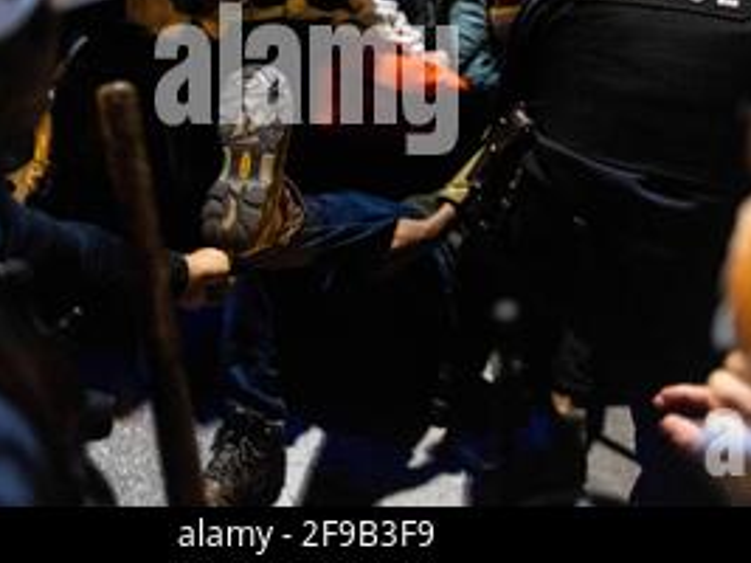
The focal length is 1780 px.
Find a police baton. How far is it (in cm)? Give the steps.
Pixel: (153, 291)
Opposite edges: (119, 83), (192, 505)
Span in pixels = √((192 - 119)² + (505 - 83)²) = 428 px
Actual span ≈ 52.2 cm
Depth = focal length × actual span / span in pixels = 1780 × 52.2 / 428 = 217.1 cm
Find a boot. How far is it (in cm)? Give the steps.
Pixel: (254, 170)
Opposite edges: (248, 260), (262, 66)
Span in pixels = √((262 - 248)² + (260 - 66)²) = 195 px
Actual span ≈ 28.4 cm
Depth = focal length × actual span / span in pixels = 1780 × 28.4 / 195 = 259.2 cm
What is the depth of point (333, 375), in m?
2.639
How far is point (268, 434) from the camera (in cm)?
272.1
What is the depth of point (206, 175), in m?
2.591
